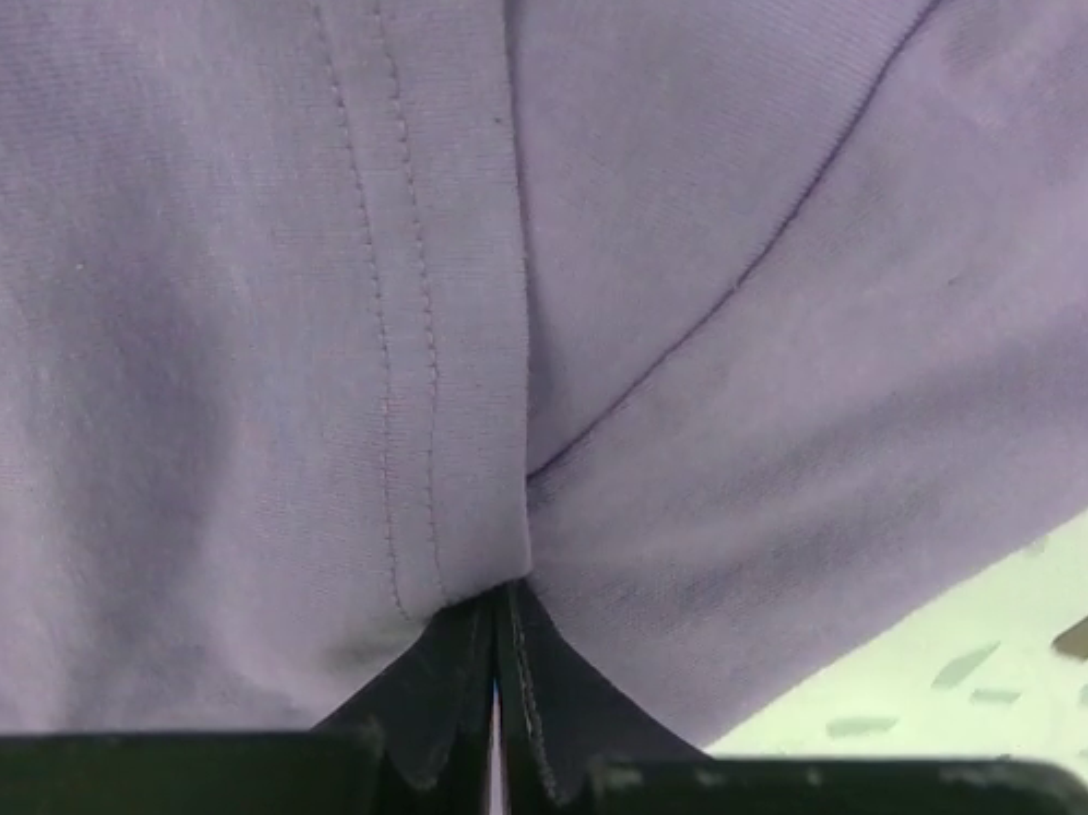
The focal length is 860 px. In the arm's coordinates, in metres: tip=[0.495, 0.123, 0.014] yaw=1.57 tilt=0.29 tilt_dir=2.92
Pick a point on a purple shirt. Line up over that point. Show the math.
Purple shirt: pixel (223, 269)
Where the gripper would land: (494, 582)
Gap right in the picture: about -0.035 m
Gap up in the picture: about 0.059 m
Picture right, in the arm's axes = (cos(yaw), sin(yaw)) = (cos(1.57), sin(1.57)) = (0.001, 1.000)
Picture up, in the arm's axes = (-sin(yaw), cos(yaw)) = (-1.000, 0.001)
Move = gap right * picture right + gap up * picture up = -0.035 * (0.001, 1.000) + 0.059 * (-1.000, 0.001) = (-0.059, -0.035) m
Goal = tip + move = (0.495, 0.123) + (-0.059, -0.035) = (0.436, 0.088) m
Length of the move = sqrt((-0.059)^2 + (-0.035)^2) = 0.069 m
Lined up already (within 0.02 m)? 0.069 >= 0.02, so no
